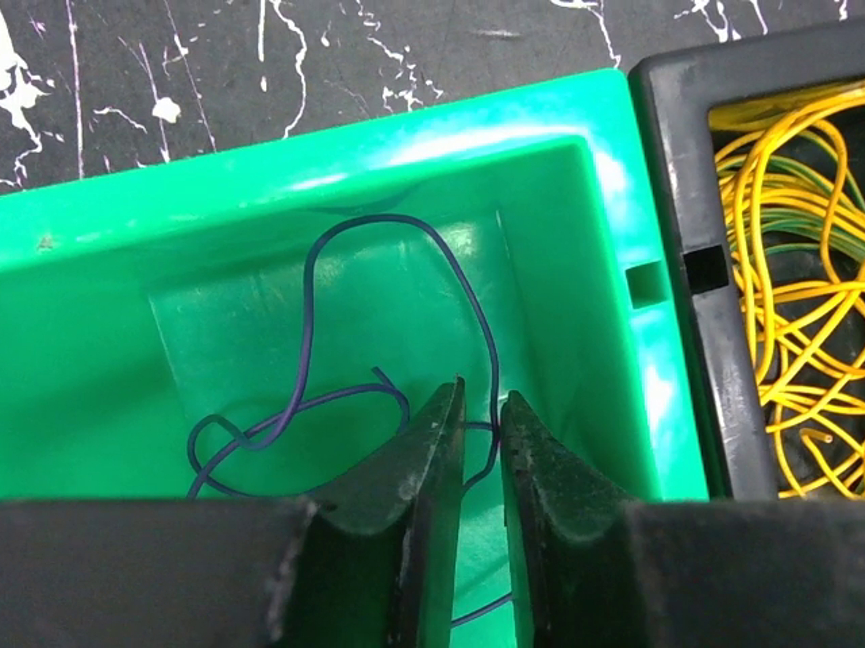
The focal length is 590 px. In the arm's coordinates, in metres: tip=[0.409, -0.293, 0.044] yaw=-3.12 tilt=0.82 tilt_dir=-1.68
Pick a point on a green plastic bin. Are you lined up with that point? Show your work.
Green plastic bin: at (142, 316)
Going straight down, the gripper lands at: (469, 386)
Offset right in the picture ~ -0.085 m
Offset up in the picture ~ 0.021 m
Picture right, in the arm's axes = (cos(yaw), sin(yaw)) = (cos(-3.12), sin(-3.12)) = (-1.000, -0.022)
Picture up, in the arm's axes = (-sin(yaw), cos(yaw)) = (0.022, -1.000)
Move = offset right * picture right + offset up * picture up = -0.085 * (-1.000, -0.022) + 0.021 * (0.022, -1.000) = (0.085, -0.019) m
New position = tip + move = (0.409, -0.293) + (0.085, -0.019) = (0.494, -0.312) m
Length of the move = sqrt(0.085**2 + (-0.019)**2) = 0.087 m
Lined up (within 0.02 m)? 0.087 >= 0.02, so no
